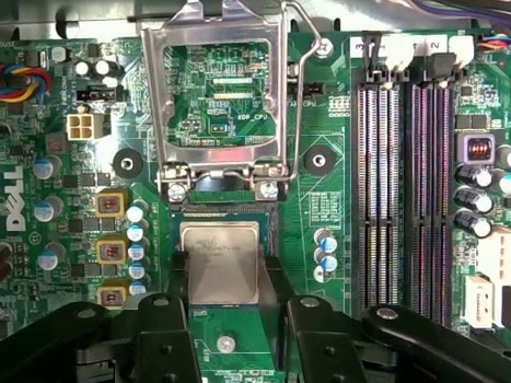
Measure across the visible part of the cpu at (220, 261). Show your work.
Real size ≈ 3.2 cm
Endpoints: (220, 222), (221, 304)
Apparent size = √((221 − 220)² + (304 − 222)²) = 82 px
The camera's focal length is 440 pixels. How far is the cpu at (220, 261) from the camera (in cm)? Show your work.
Depth = focal length × real size ÷ apparent size = 440 × 3.2 ÷ 82 = 17.2 cm
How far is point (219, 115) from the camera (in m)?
0.17
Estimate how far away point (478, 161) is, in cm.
16.1
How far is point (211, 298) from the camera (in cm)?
16.8
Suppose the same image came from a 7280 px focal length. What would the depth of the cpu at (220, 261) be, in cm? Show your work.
Depth = focal length × real size ÷ apparent size = 7280 × 3.2 ÷ 82 = 284.1 cm
